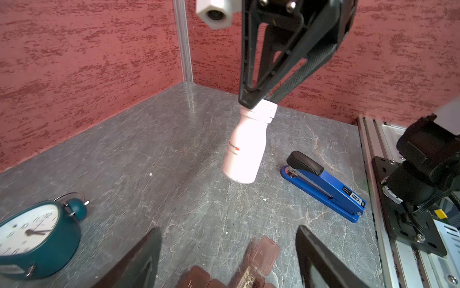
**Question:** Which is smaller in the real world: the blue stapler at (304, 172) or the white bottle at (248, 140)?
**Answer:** white bottle

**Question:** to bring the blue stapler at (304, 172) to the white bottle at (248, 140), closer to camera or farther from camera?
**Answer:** closer

